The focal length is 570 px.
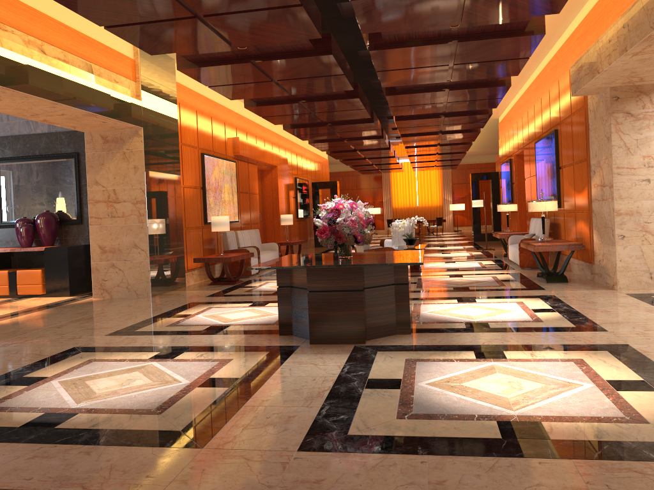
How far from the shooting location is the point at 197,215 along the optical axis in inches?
442

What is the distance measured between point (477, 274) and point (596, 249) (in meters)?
2.26

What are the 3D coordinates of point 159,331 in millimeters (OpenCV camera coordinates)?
(-1834, 1199, 6215)

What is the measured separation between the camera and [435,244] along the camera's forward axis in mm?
20270

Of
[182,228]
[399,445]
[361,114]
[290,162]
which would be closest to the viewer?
[399,445]

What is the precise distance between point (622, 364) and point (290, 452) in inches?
105

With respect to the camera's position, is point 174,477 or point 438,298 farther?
point 438,298

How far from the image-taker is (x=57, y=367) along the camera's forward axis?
15.8 ft

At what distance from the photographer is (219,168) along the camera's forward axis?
12.4 m

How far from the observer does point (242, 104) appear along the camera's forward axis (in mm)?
14445

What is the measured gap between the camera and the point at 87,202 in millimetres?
10439

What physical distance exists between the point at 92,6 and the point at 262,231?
11.7 m

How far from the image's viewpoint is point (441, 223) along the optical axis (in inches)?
1050

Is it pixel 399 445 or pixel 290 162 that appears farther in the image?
pixel 290 162

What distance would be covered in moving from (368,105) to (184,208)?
14.2 feet

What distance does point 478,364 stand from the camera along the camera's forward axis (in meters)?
4.30

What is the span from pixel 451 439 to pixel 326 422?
28.4 inches

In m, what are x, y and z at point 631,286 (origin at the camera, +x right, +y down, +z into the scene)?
(4.07, 0.86, 7.56)

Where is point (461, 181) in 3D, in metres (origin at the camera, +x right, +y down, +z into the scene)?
(7.57, -2.30, 31.88)

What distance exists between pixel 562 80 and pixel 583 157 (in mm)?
1826

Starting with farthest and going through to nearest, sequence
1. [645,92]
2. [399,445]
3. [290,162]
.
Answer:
[290,162], [645,92], [399,445]

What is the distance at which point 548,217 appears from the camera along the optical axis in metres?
11.5

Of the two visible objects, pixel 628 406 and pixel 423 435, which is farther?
pixel 628 406
